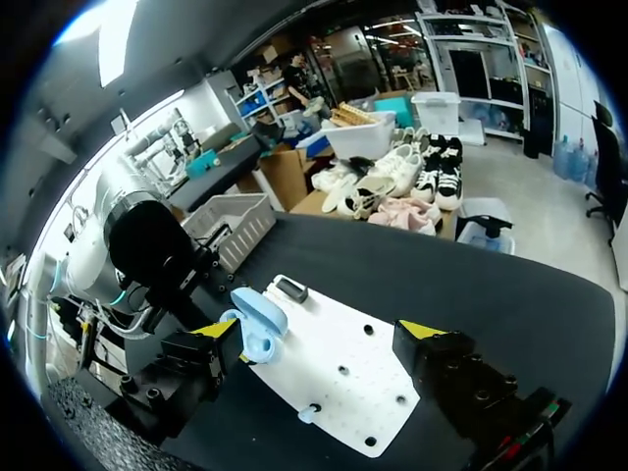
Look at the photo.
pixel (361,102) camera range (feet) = 4
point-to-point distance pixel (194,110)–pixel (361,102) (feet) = 15
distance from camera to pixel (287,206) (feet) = 6
